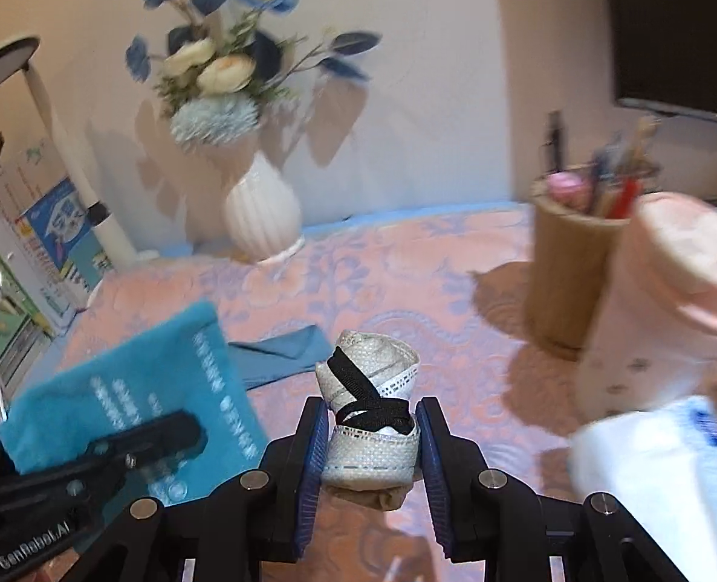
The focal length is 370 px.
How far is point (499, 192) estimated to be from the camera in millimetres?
447

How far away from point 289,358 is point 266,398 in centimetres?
4.0

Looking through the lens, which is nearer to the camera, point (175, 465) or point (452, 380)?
point (175, 465)

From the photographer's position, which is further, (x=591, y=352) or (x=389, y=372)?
(x=591, y=352)

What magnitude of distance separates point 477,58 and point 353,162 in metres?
0.203

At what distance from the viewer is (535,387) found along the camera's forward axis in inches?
9.21

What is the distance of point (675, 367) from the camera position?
0.402 feet

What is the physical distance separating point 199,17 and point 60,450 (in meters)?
0.433

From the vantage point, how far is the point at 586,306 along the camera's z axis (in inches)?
8.25

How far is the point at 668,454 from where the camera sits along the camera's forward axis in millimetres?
122

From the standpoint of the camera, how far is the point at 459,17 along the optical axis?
0.312m

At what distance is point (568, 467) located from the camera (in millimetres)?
183

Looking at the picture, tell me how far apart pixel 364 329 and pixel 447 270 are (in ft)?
0.333

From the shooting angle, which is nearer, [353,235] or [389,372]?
[389,372]

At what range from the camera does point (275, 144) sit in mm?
451

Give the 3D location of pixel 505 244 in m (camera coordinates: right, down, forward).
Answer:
(0.150, -0.049, 0.361)

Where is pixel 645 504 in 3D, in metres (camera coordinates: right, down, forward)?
(0.131, 0.095, 0.111)

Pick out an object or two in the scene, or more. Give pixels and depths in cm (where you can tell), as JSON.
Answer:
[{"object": "pink roll", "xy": [672, 308], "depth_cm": 11.0}, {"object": "pen holder", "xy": [569, 260], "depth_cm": 20.0}, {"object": "white pack", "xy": [678, 489]}, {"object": "pink patterned tablecloth", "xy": [394, 272], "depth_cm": 37.0}]
